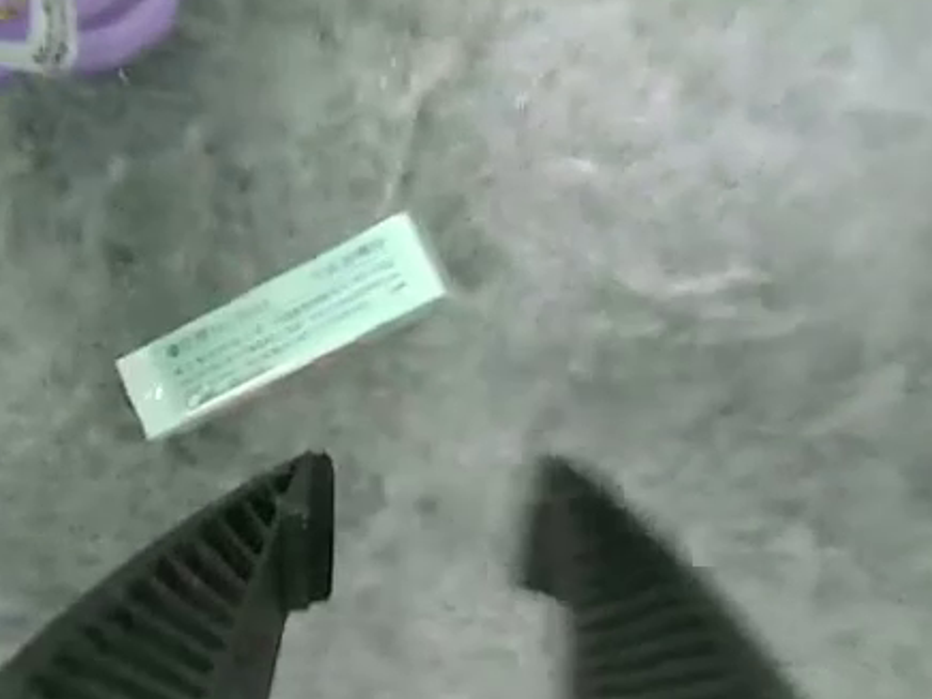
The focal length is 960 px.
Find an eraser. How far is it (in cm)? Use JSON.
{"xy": [276, 349], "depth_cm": 17.7}
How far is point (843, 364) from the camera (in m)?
0.16
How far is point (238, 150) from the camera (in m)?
0.18
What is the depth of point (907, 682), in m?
0.16
